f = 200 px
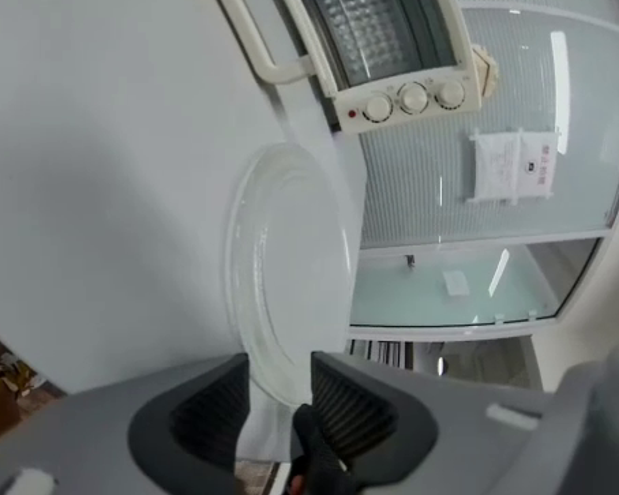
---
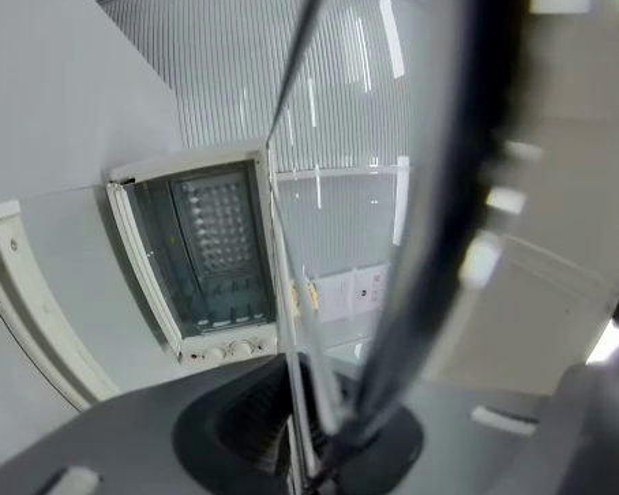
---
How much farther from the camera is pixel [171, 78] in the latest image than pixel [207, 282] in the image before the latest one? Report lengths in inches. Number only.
18.3

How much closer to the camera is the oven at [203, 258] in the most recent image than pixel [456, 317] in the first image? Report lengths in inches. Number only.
39.4

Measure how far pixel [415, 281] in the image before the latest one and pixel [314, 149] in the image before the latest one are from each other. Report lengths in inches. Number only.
77.6

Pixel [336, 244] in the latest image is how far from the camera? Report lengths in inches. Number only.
40.9

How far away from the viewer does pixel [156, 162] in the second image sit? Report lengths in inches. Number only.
9.0

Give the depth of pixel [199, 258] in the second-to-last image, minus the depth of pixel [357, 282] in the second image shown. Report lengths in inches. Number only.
-41.5

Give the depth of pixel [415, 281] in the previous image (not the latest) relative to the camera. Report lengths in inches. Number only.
74.4

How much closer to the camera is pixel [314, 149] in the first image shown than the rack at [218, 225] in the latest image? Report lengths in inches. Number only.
9.9

